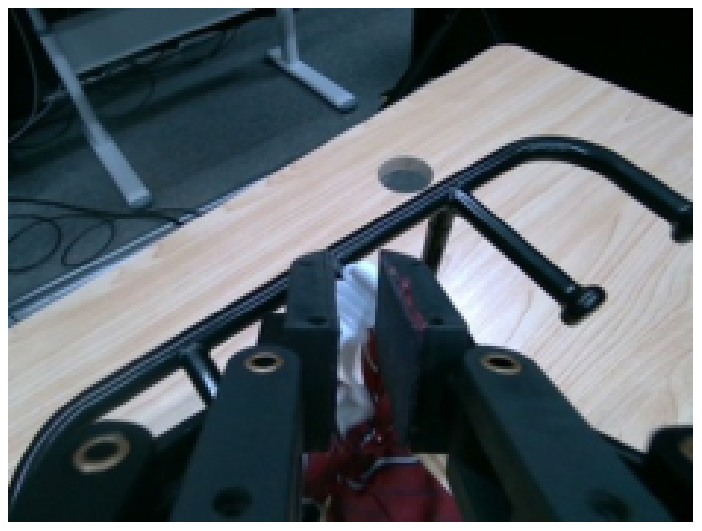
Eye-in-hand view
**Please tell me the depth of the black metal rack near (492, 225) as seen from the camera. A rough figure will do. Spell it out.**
five inches

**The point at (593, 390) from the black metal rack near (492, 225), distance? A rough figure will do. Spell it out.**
nine inches

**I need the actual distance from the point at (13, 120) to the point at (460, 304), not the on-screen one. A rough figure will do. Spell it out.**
seventy-three inches

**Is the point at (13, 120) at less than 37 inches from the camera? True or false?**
false

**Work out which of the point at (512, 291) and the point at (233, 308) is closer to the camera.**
the point at (233, 308)

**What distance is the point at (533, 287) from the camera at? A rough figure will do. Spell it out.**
fourteen inches

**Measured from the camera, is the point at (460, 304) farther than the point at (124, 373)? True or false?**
true

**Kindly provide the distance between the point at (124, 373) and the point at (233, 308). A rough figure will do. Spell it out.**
one inch

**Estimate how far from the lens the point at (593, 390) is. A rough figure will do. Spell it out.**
twelve inches

